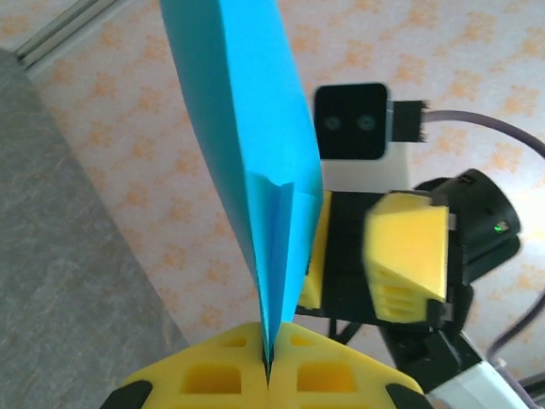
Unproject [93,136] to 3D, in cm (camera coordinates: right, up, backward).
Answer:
(-35.8, 13.6, -72.8)

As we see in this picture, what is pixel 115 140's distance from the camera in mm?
724

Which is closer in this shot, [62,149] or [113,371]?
[113,371]

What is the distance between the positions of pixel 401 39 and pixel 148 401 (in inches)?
27.96

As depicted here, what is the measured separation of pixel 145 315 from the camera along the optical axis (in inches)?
24.12

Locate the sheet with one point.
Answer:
(239,100)

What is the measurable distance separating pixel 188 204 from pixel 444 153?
48.6cm

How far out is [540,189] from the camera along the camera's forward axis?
66.8 cm

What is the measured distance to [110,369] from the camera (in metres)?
0.482

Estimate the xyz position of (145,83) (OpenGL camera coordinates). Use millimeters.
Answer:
(-245, 234, -705)

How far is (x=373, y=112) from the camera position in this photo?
0.204 metres

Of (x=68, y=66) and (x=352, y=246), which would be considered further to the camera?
(x=68, y=66)

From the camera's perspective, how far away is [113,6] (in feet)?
2.242

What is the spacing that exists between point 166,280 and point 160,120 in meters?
0.318

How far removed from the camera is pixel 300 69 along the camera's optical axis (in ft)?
2.184

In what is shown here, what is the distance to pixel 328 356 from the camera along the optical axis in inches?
2.85

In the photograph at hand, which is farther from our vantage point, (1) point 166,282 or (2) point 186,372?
(1) point 166,282

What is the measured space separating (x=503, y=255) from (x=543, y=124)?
51.0 centimetres
